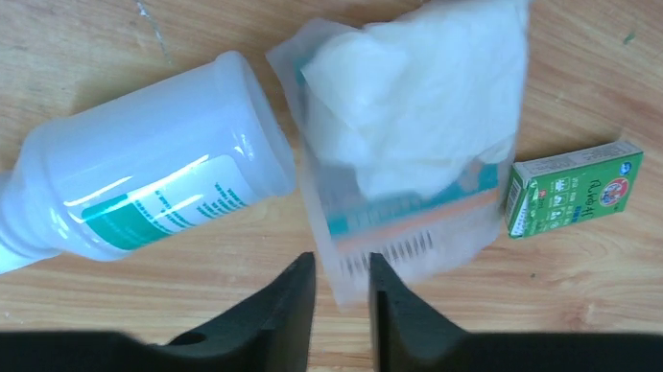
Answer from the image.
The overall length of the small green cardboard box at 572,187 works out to 2.4 in.
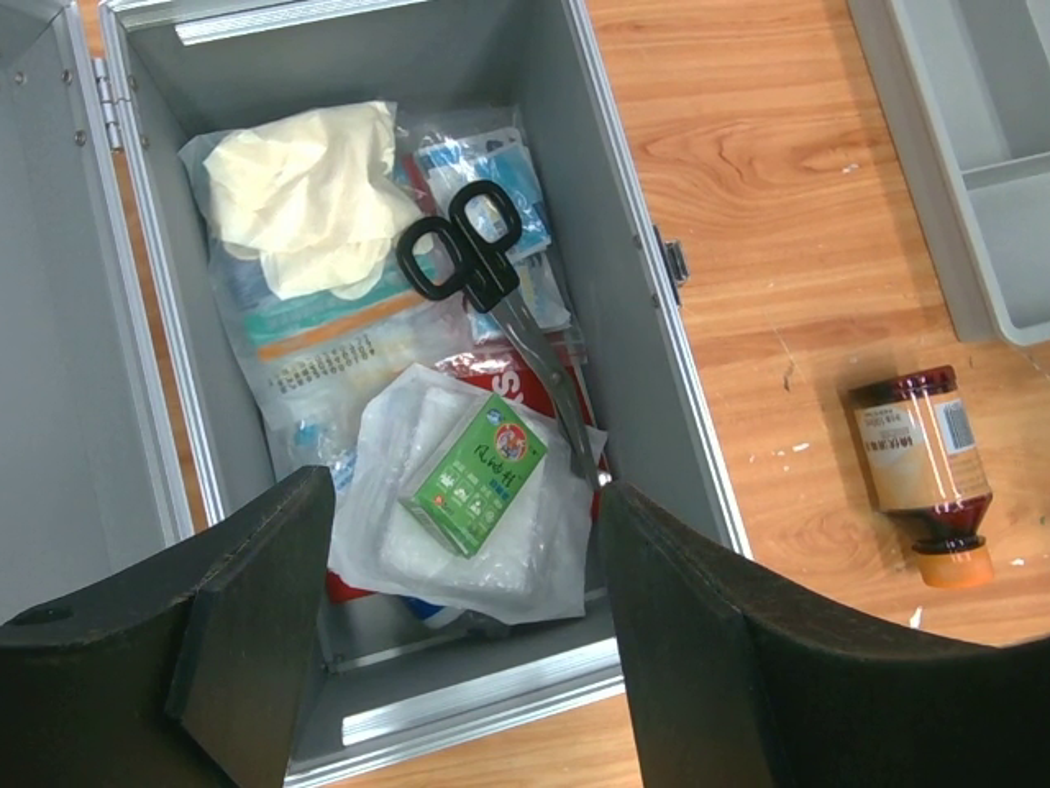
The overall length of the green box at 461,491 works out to 2.3 in.
